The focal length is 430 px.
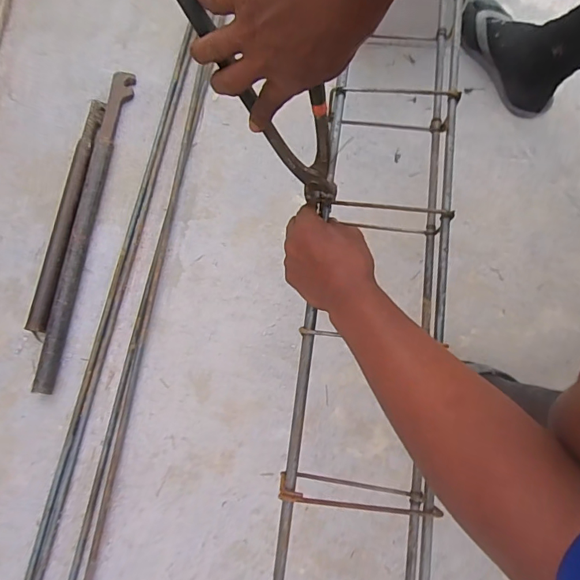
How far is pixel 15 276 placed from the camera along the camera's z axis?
677 mm

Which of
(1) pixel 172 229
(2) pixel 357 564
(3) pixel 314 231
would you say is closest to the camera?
(3) pixel 314 231

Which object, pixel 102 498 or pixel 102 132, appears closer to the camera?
pixel 102 498

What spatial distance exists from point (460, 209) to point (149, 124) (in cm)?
55.4

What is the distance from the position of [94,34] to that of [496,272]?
2.739 feet

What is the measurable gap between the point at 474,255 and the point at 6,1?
984mm

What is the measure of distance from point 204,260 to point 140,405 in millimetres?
237

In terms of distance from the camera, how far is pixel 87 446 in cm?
60.7

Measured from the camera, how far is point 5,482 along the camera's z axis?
601 millimetres

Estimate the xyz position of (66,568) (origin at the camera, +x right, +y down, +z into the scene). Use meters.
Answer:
(-0.298, 0.371, 0.568)

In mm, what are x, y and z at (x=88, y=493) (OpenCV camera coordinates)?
(-279, 283, 591)

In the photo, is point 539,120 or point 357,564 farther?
point 539,120

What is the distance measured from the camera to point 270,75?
28.9 centimetres

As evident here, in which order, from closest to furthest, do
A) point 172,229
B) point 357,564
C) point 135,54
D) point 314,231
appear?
point 314,231, point 357,564, point 172,229, point 135,54

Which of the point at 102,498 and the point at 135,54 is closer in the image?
the point at 102,498

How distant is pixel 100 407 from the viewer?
2.033ft

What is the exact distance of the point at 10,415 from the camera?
0.619m

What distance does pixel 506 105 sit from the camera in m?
0.744

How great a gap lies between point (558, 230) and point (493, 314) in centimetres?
18.1

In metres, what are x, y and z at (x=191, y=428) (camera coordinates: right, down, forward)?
(-0.142, 0.199, 0.612)

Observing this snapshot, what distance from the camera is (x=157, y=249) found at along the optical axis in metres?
0.673

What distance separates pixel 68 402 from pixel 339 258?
487 millimetres

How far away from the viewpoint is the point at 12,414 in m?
0.619
